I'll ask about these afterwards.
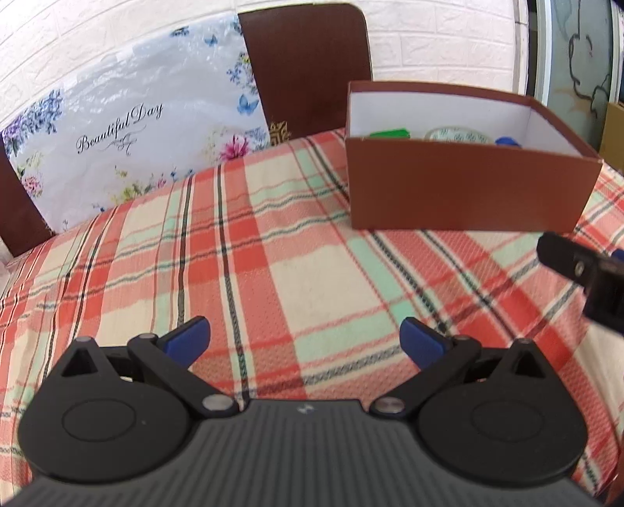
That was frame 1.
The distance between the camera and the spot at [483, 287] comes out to 8.2 in.
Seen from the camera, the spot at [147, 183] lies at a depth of 17.2 in.
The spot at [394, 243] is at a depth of 10.4 in.
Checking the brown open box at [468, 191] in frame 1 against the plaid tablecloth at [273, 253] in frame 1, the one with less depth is the brown open box.
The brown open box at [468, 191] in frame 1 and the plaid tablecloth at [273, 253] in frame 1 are 7.5 in apart.
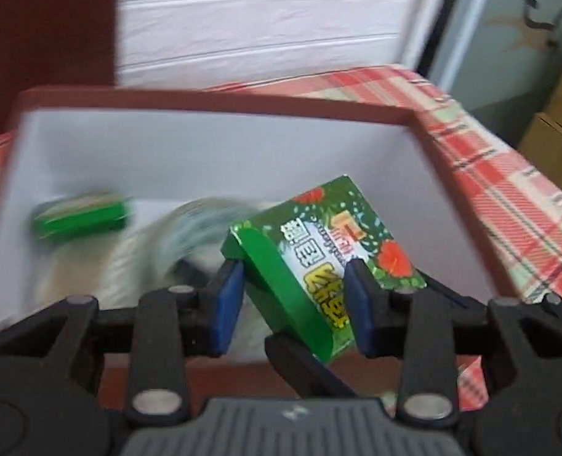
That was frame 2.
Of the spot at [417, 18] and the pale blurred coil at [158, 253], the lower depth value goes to the pale blurred coil at [158, 253].
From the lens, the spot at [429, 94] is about 22.0 in away.
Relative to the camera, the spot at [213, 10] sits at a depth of 17.6 in.
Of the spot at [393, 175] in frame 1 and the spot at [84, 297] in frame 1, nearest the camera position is the spot at [393, 175] in frame 1.
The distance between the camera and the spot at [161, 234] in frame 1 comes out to 12.9 in.
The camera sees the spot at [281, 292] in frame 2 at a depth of 5.6 in.
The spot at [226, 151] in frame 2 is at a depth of 12.3 in.
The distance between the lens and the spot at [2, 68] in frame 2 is 13.0 in.
